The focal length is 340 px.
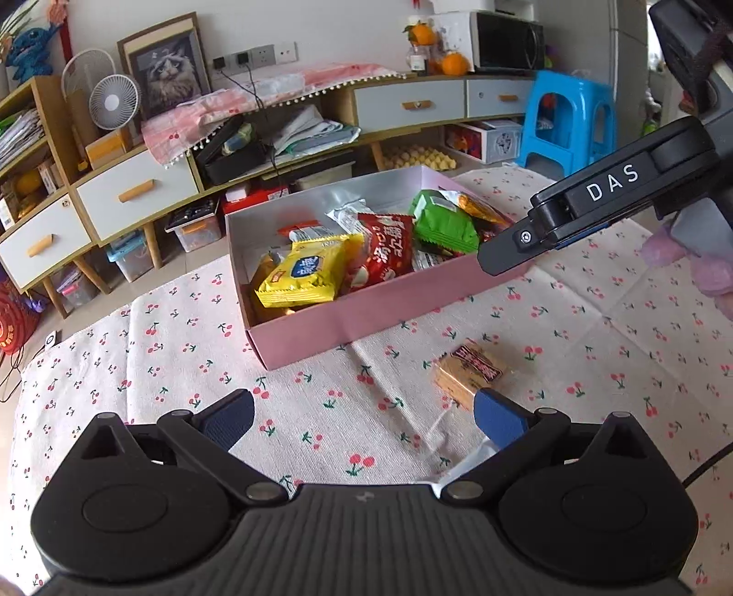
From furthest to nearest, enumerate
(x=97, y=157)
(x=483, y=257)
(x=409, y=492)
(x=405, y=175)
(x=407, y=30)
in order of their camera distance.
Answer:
(x=407, y=30), (x=97, y=157), (x=405, y=175), (x=483, y=257), (x=409, y=492)

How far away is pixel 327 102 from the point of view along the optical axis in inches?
42.49

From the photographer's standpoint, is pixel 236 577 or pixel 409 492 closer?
pixel 236 577

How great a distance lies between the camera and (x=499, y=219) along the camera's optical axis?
276 millimetres

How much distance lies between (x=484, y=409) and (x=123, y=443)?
0.120 m

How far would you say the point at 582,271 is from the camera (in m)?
0.292

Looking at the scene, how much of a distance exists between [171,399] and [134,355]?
8.0cm

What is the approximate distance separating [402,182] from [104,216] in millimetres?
914

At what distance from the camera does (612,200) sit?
0.092m

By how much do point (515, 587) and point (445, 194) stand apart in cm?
31.3

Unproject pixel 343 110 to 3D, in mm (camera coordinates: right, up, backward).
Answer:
(-68, 684, -1016)

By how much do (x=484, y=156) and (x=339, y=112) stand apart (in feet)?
2.095

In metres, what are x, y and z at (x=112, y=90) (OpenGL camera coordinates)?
(-0.750, 0.663, -0.646)

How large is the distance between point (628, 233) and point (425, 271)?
297 millimetres

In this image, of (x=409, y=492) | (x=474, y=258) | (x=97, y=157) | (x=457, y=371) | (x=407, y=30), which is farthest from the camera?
(x=407, y=30)

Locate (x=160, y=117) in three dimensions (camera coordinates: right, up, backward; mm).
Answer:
(-618, 592, -781)

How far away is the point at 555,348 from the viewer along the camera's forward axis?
0.232m

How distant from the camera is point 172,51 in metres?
0.749

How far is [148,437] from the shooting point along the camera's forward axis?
0.078 metres

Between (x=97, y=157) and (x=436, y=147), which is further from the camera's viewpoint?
(x=436, y=147)

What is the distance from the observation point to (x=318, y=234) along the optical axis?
0.341m

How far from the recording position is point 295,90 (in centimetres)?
85.7
